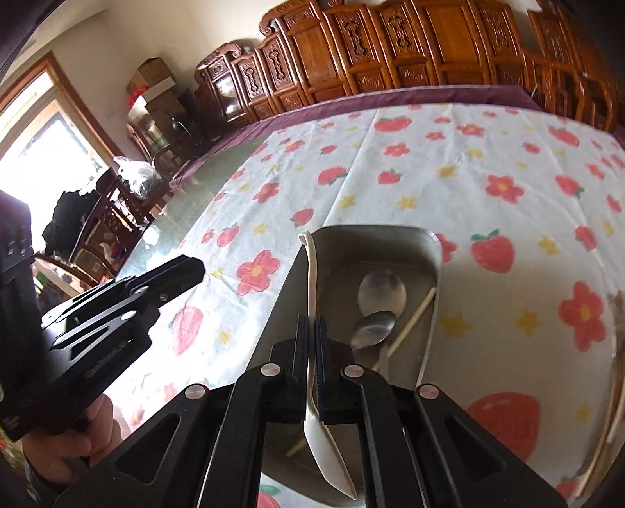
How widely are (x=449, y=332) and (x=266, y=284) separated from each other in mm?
207

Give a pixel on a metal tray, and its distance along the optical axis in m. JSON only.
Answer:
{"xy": [431, 269], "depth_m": 0.197}

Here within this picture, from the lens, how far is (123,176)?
1.34 metres

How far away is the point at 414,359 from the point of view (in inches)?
6.66

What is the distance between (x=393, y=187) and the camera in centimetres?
29.5

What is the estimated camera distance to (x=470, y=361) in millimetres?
147

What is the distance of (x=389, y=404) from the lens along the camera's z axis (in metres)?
0.06

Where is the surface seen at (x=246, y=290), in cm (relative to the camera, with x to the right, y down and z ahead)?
(-8.2, 3.4, 29.5)

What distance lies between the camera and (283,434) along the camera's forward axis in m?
0.17

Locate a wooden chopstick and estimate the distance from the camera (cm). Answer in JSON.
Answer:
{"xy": [416, 312], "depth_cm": 18.7}

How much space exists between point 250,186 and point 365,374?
1.528 feet

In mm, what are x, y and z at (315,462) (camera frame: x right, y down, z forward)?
(3, 161, 145)

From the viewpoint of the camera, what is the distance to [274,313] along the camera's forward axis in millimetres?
189

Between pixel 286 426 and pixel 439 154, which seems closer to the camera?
pixel 286 426

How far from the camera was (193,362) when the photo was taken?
0.26 metres

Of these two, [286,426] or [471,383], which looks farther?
[286,426]

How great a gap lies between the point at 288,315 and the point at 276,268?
0.336 ft

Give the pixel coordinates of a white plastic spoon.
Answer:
(312, 273)

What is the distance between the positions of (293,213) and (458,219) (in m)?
0.23

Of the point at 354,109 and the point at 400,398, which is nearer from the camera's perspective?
the point at 400,398
